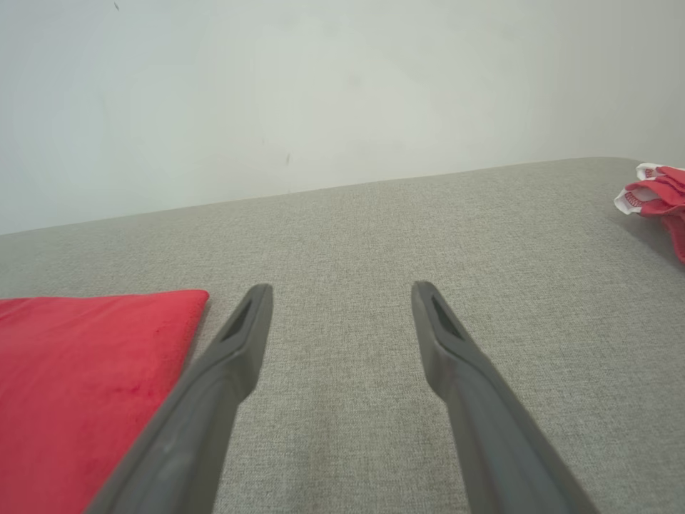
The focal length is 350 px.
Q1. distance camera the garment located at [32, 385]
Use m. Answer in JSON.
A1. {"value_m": 0.171}

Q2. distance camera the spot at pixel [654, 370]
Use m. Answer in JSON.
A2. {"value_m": 0.165}

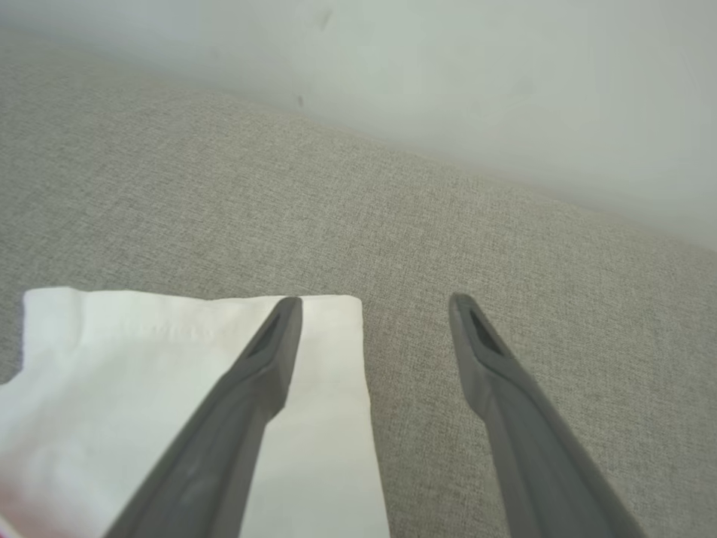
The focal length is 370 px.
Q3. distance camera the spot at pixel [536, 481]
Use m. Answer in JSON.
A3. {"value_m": 0.057}

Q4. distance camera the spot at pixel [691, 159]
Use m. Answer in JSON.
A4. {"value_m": 0.301}

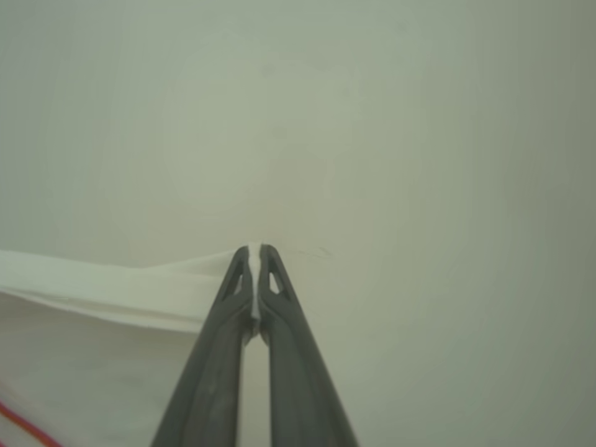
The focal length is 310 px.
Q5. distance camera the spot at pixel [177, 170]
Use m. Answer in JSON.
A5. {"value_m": 0.374}

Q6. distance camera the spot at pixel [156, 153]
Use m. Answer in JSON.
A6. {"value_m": 0.372}

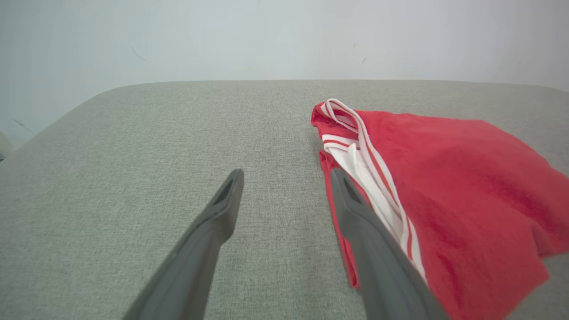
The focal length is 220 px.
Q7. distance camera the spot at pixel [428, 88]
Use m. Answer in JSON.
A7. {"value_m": 0.372}

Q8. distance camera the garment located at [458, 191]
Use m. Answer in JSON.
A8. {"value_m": 0.159}

